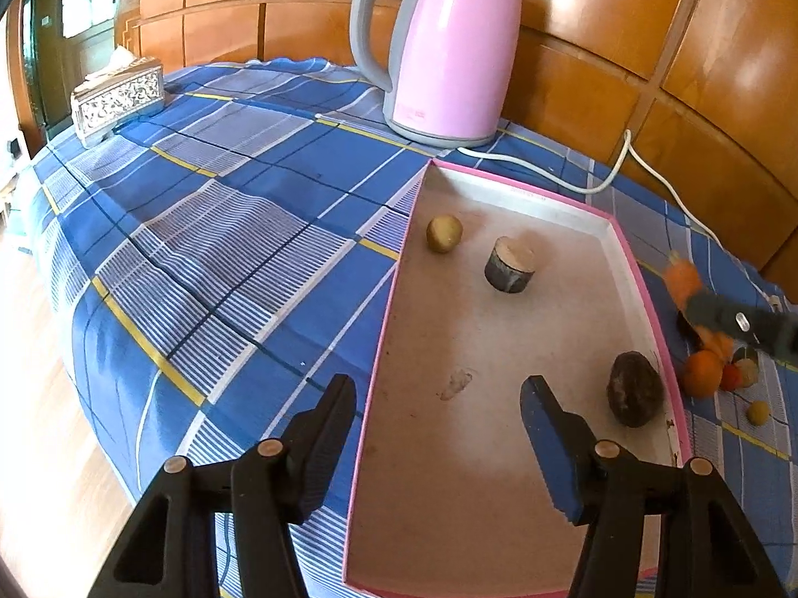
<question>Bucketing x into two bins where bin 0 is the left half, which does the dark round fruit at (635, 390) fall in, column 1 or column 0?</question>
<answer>column 1</answer>
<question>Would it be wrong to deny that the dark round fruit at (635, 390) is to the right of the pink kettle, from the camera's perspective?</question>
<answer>yes</answer>
